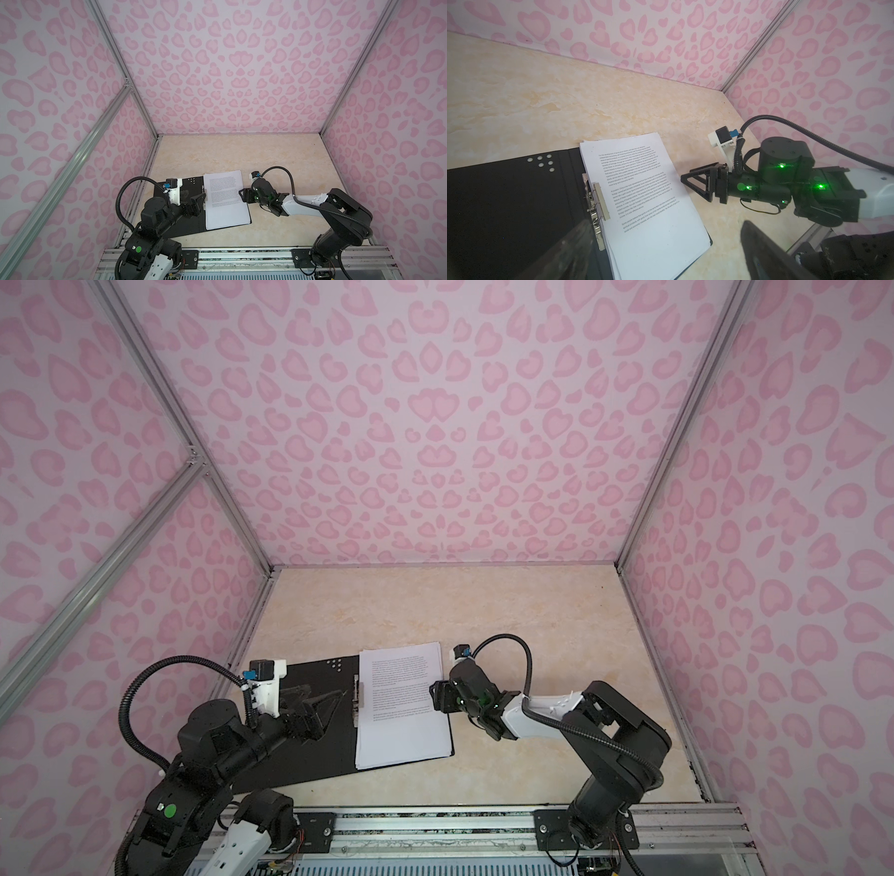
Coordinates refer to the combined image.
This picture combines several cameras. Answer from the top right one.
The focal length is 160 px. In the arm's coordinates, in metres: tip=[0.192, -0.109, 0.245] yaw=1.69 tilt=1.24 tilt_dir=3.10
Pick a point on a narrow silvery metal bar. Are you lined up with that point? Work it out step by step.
Narrow silvery metal bar: pixel (601, 201)
Going straight down, the gripper lands at: (600, 269)
Offset right in the picture ≈ -0.026 m
Offset up in the picture ≈ 0.090 m
Picture right, in the arm's axes = (cos(yaw), sin(yaw)) = (cos(1.69), sin(1.69)) = (-0.119, 0.993)
Picture up, in the arm's axes = (-sin(yaw), cos(yaw)) = (-0.993, -0.119)
Move = offset right * picture right + offset up * picture up = -0.026 * (-0.119, 0.993) + 0.090 * (-0.993, -0.119) = (-0.086, -0.037) m
New position = tip + move = (0.192, -0.109) + (-0.086, -0.037) = (0.106, -0.146) m
Length of the move = sqrt((-0.086)^2 + (-0.037)^2) = 0.094 m
Lined up (within 0.02 m)? 0.094 >= 0.02, so no
